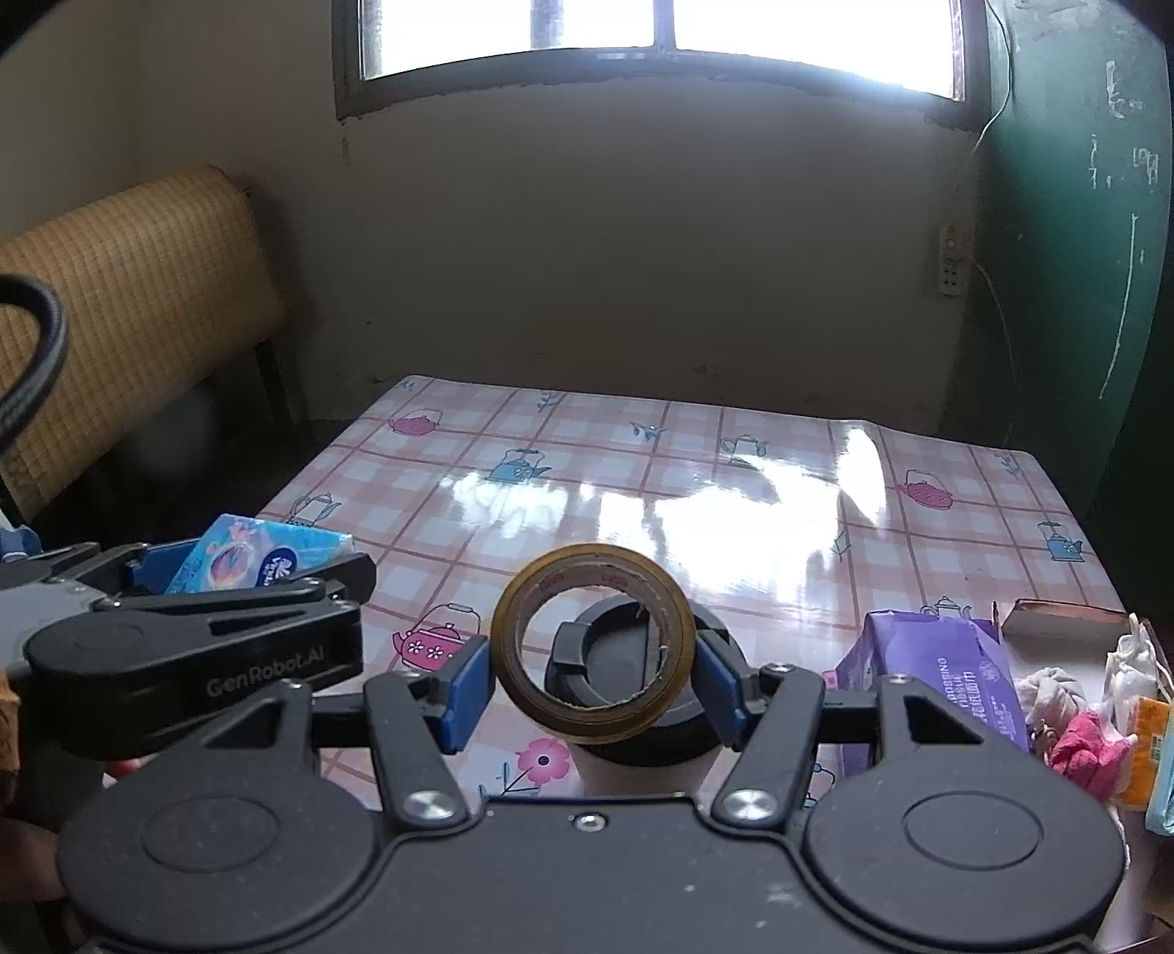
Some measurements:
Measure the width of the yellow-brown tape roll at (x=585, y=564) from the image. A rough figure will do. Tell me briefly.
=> My estimate is 5 centimetres.
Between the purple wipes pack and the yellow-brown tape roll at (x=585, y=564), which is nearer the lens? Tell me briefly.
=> The yellow-brown tape roll sits closer.
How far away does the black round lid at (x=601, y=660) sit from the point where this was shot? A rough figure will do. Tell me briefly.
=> It's 22 centimetres away.
